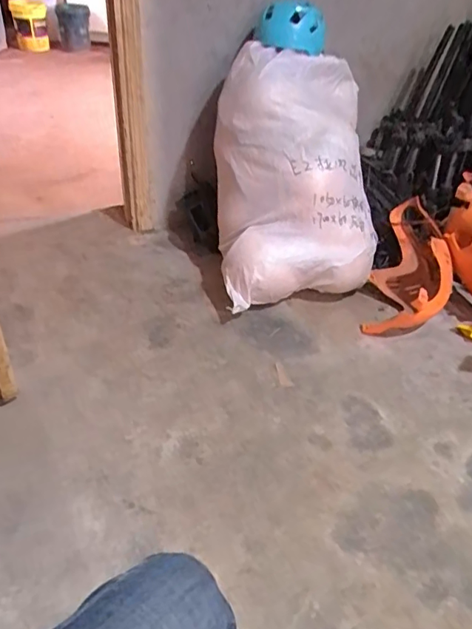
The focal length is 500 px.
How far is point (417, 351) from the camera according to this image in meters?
1.455

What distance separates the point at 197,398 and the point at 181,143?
125.8cm

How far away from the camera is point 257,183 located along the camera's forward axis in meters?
1.528

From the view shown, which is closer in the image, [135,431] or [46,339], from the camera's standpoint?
[135,431]

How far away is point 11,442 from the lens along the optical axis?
1136mm

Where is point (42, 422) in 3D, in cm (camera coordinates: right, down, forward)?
(-45.9, 25.5, 119.4)

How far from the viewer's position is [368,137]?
2.179 meters

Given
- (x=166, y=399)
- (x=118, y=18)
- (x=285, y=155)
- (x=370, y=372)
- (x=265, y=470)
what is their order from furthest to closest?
(x=118, y=18)
(x=285, y=155)
(x=370, y=372)
(x=166, y=399)
(x=265, y=470)

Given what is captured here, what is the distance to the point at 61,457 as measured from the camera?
108.4cm

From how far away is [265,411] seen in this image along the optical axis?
1.216m

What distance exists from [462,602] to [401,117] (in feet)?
5.694

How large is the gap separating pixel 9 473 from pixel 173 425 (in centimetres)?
35.8

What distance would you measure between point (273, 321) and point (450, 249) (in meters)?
0.614

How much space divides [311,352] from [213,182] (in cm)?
92.8

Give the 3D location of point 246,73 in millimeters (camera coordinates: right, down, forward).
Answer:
(34, -761, 1590)

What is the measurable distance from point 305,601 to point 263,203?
3.470ft

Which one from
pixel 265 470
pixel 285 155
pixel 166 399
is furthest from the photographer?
pixel 285 155

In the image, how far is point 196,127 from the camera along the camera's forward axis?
80.54 inches

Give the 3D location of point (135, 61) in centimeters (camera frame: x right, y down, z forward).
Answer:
(-45.3, -114.5, 227.4)

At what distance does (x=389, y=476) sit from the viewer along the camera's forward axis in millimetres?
1091

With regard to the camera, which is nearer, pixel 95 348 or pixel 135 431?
pixel 135 431

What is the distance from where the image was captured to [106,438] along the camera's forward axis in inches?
44.20

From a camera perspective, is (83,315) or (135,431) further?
(83,315)
